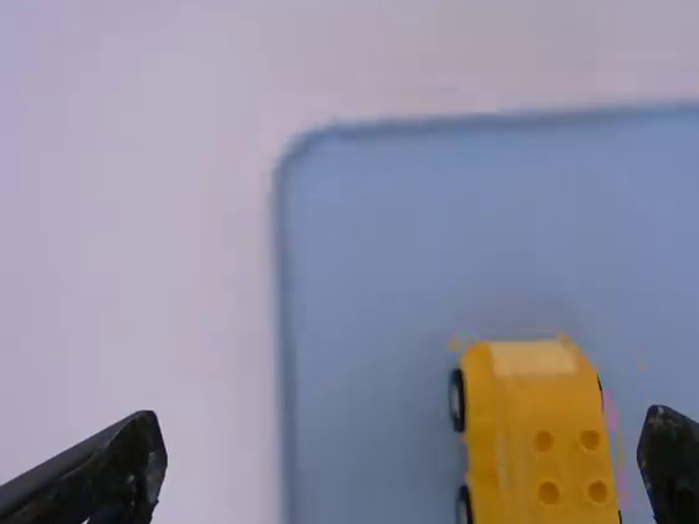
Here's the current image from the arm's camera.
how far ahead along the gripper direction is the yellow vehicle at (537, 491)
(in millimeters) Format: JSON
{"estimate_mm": 40}
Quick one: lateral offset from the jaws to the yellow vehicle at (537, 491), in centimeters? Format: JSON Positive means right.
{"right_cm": 4.5}
